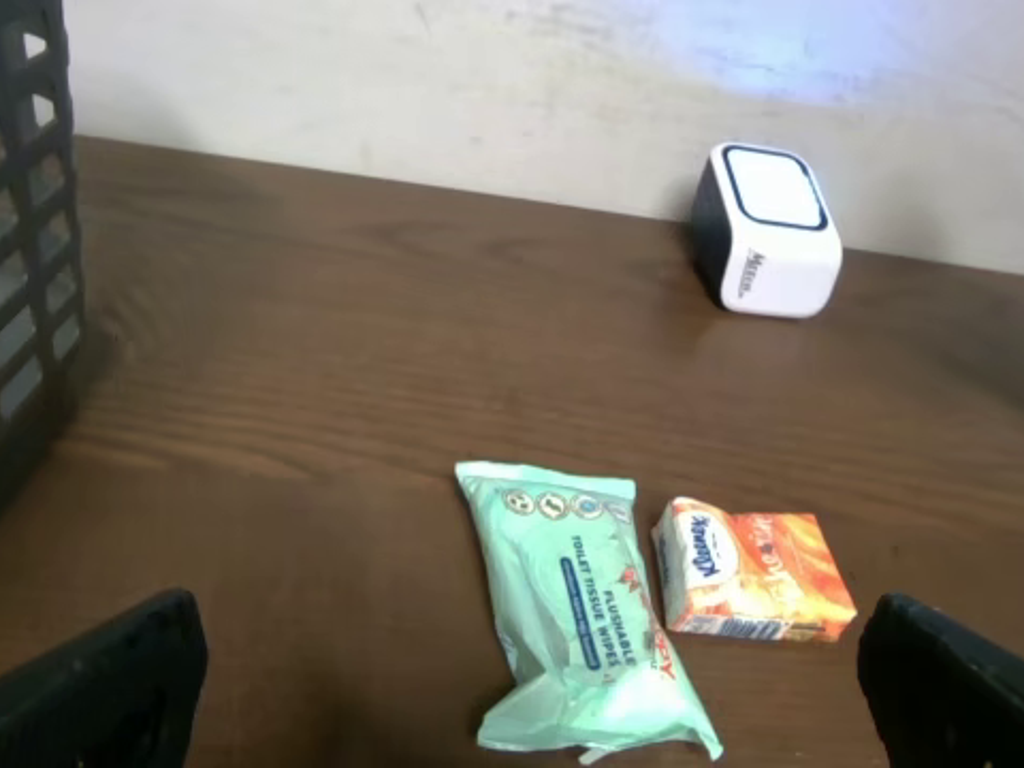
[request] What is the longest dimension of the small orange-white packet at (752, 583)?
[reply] Roughly 7.4 centimetres at its longest.
